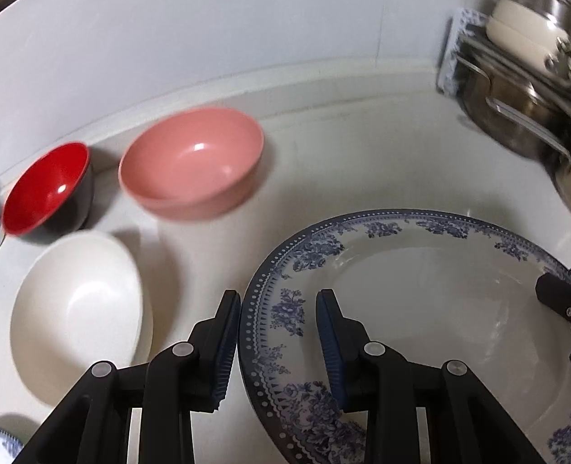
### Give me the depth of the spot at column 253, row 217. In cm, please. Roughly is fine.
23

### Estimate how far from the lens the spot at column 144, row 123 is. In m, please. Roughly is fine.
0.26

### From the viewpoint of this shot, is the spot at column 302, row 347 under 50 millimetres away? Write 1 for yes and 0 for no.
0

